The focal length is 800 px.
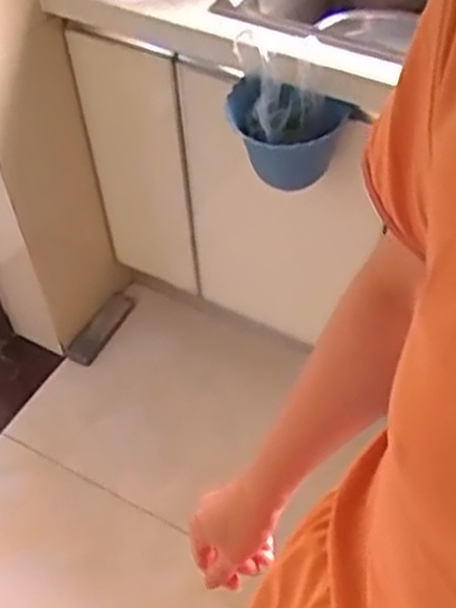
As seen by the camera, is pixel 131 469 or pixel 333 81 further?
pixel 131 469

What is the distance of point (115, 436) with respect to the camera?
176.0 centimetres

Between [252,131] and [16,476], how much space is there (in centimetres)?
87.9

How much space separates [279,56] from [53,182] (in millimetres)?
637

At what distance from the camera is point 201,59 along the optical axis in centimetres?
128.4

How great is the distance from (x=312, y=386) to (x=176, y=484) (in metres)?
1.29

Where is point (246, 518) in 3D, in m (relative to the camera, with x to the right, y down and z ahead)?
(0.015, 0.174, 0.650)

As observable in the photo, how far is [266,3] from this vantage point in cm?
128.7

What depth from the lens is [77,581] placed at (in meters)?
1.48

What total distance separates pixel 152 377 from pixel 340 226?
54.0 cm

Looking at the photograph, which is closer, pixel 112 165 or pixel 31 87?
pixel 31 87

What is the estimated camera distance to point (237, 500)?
2.141 feet

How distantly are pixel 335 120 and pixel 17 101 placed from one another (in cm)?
58.6

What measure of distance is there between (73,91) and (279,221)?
49.9 centimetres

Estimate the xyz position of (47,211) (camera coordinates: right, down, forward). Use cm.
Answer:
(-36.2, -18.4, 161.3)

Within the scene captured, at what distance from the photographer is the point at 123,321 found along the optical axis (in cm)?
180.2

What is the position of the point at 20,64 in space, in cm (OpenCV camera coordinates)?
(-35.3, -40.8, 137.3)

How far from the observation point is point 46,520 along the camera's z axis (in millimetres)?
1571

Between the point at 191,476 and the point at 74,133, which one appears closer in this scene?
the point at 74,133

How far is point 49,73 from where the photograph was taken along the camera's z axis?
142.8cm

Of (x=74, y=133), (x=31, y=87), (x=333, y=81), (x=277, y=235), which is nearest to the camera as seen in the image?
(x=333, y=81)

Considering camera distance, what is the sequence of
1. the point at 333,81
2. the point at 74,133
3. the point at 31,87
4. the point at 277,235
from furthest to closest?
1. the point at 277,235
2. the point at 74,133
3. the point at 31,87
4. the point at 333,81

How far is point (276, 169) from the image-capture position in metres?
1.19
